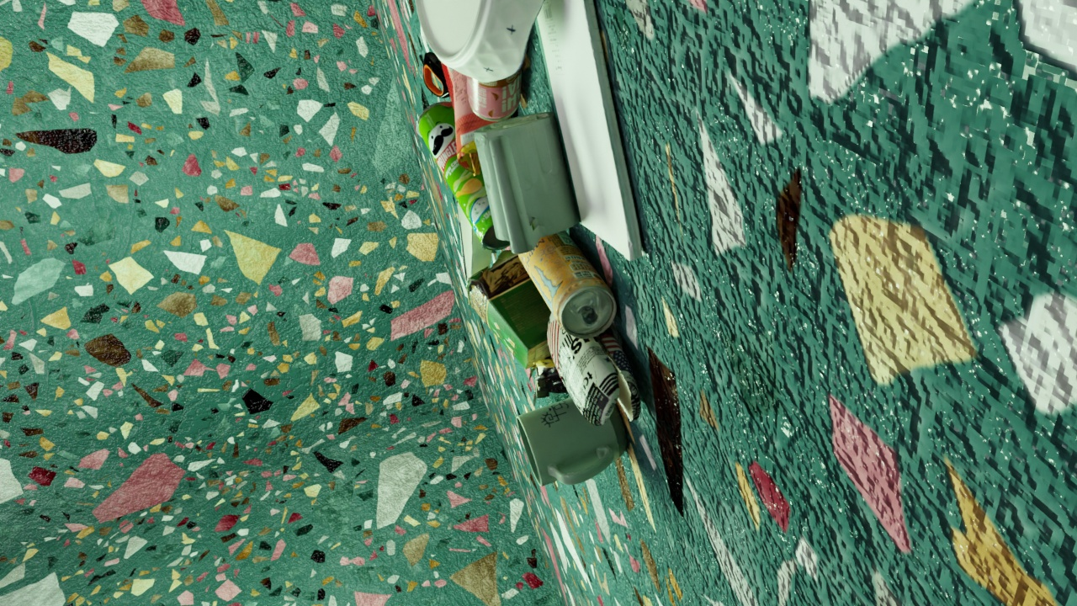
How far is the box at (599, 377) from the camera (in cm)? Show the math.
Opposite edges: (551, 317), (604, 423)
Actual size parallel to the image plane ≈ 11.7 cm
Size in pixels = √((604 − 551)² + (423 − 317)²) = 119 px
Focal length ≈ 770 px
Depth = focal length × actual size / size in pixels = 770 × 11.7 / 119 = 75.7 cm
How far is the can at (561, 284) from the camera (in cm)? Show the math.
Opposite edges: (539, 240), (602, 332)
Actual size parallel to the image plane ≈ 11.0 cm
Size in pixels = √((602 − 539)² + (332 − 240)²) = 112 px
Depth = focal length × actual size / size in pixels = 770 × 11.0 / 112 = 75.6 cm
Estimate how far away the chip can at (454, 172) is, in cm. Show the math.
Opposite edges: (430, 105), (495, 252)
Actual size parallel to the image plane ≈ 22.0 cm
Size in pixels = √((495 − 430)² + (252 − 105)²) = 161 px
Depth = focal length × actual size / size in pixels = 770 × 22.0 / 161 = 105.2 cm
